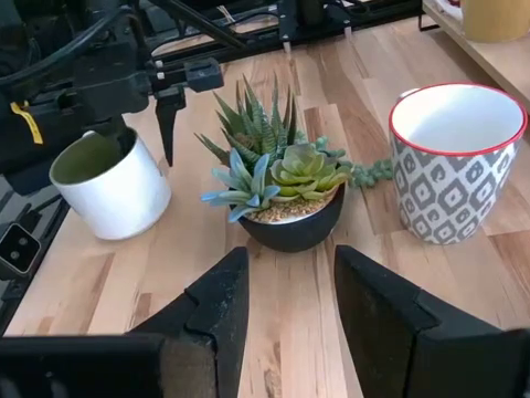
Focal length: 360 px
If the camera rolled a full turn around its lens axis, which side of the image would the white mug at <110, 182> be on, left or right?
Left
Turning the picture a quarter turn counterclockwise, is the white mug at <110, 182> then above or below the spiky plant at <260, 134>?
Below
